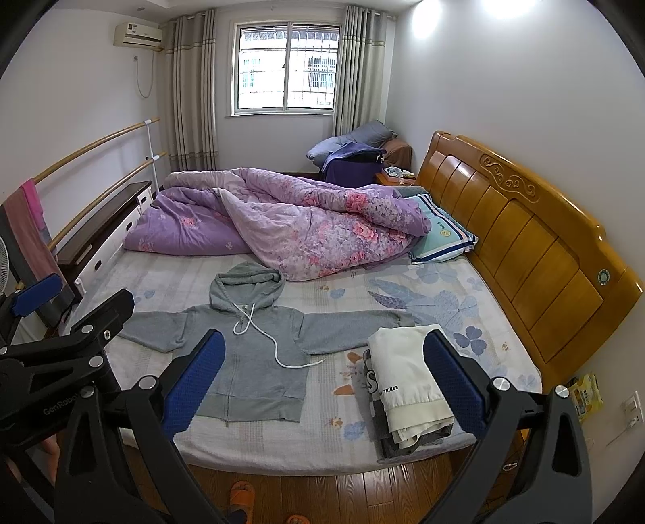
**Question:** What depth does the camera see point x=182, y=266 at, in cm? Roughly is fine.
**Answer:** Around 106 cm.

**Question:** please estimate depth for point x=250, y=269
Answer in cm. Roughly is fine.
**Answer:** Around 105 cm.

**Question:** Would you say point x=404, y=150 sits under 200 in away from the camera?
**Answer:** Yep.

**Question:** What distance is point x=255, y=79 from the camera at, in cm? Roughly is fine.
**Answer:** Around 262 cm.

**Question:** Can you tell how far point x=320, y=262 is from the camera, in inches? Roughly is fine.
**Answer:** Around 41 in.

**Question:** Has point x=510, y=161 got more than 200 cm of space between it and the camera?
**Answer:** Nope.

